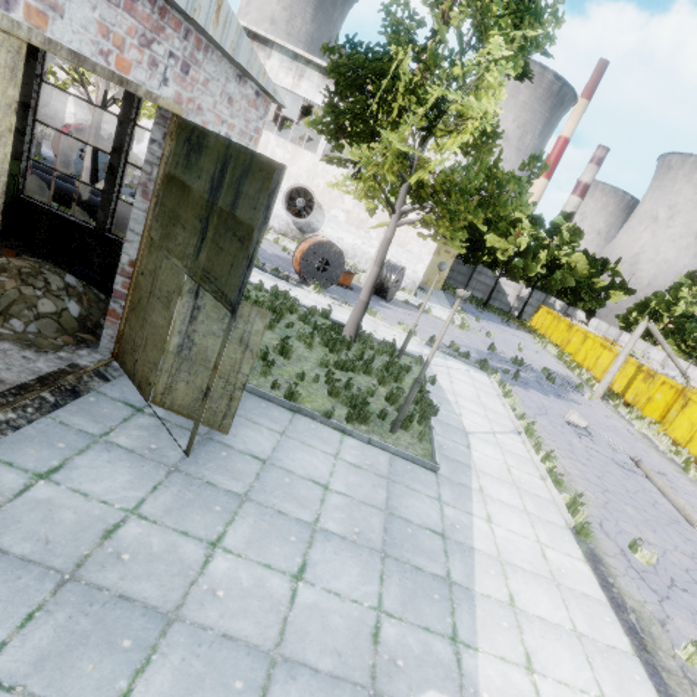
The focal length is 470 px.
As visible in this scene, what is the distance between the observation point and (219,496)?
600 centimetres

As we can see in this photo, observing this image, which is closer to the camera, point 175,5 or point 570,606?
point 175,5

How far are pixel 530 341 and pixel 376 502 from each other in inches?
1330

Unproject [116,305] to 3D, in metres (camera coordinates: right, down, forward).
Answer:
(-3.65, -0.64, 7.82)

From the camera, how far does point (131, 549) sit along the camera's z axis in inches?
187

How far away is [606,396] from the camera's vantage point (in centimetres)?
2632

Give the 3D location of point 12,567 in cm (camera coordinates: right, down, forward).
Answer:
(-292, 192, 415)

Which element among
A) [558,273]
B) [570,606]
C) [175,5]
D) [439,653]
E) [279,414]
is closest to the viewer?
[439,653]

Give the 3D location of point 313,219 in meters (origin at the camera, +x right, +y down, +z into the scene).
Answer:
(-2.16, -8.19, 31.46)

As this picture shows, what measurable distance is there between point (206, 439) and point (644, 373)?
89.7 feet

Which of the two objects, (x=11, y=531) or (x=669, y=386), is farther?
(x=669, y=386)

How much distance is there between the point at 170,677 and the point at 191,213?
532 cm

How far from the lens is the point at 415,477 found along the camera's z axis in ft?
27.9

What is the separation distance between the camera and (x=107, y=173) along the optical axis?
1063cm

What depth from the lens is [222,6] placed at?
21.5ft

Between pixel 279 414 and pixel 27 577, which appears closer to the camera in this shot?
pixel 27 577

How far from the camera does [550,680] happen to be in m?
5.11

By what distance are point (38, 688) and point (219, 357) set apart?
11.6 feet

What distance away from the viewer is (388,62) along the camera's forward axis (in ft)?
39.0

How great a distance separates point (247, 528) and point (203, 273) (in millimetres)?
3268

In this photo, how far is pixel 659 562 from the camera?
9.07 meters

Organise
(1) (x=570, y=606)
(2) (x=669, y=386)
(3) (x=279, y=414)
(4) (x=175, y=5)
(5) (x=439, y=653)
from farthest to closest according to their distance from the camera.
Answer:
1. (2) (x=669, y=386)
2. (3) (x=279, y=414)
3. (1) (x=570, y=606)
4. (4) (x=175, y=5)
5. (5) (x=439, y=653)

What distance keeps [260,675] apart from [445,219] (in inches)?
519
